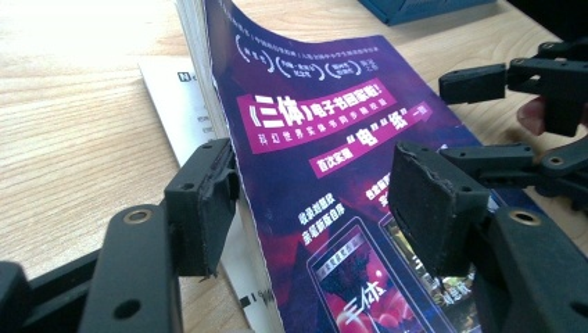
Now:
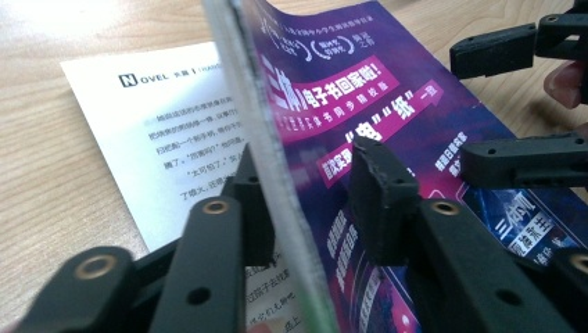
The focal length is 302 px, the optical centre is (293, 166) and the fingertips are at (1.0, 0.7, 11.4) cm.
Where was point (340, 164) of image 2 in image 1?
[338, 159]
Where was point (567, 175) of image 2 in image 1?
[519, 175]
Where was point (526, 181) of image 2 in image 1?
[488, 179]
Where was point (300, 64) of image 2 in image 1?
[313, 83]
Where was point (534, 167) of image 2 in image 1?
[494, 168]
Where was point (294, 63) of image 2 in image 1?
[306, 83]
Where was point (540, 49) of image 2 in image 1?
[510, 84]
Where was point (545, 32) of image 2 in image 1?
[514, 71]
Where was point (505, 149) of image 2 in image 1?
[473, 153]
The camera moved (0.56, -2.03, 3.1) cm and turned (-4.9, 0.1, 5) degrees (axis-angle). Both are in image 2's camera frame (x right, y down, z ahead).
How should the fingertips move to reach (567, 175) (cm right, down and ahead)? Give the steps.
In image 1: (519, 175)
Lens distortion: small
Without the rotation = (519, 175) rotated by (4.9, -0.1, -5) degrees = (518, 129)
Parallax in x = 518 - 567 = -49 px
Pixels from centre = 518 - 293 = 225 px
Depth = (focal length × move right - pixels from centre × move ahead) / parallax = (302 × 0.56 - 225 × 3.1) / (-49) = (169.12 - 697.5) / (-49) = -528.38 / (-49) = 10.8 cm
Right of the camera = (x - centre x) × depth / focal length = (567 - 293) × 10.8 / 302 = 9.8 cm
Down from the camera = (y - centre y) × depth / focal length = (175 - 166) × 10.8 / 302 = 0.3 cm
From the fingertips = (right, down, depth) - fingertips = (9.8, 0.3, 10.8) - (1.0, 0.7, 11.4) = (8.8, -0.4, -0.6) cm
Between the fingers? no
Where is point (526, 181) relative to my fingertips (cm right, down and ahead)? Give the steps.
In image 1: (488, 179)
Lens distortion: small
Without the rotation = (488, 179) rotated by (4.9, -0.1, -5) degrees = (487, 136)
Parallax in y = 136 - 181 = -45 px
Pixels from centre = 136 - 166 = -30 px
Depth = (focal length × move down - pixels from centre × move ahead) / parallax = (302 × (-2.03) - (-30) × 3.1) / (-45) = (-613.06 - (-93)) / (-45) = -520.06 / (-45) = 11.6 cm
Right of the camera = (x - centre x) × depth / focal length = (526 - 293) × 11.6 / 302 = 8.9 cm
Down from the camera = (y - centre y) × depth / focal length = (181 - 166) × 11.6 / 302 = 0.6 cm
From the fingertips = (right, down, depth) - fingertips = (8.9, 0.6, 11.6) - (1.0, 0.7, 11.4) = (7.9, -0.1, 0.2) cm
Between the fingers? no
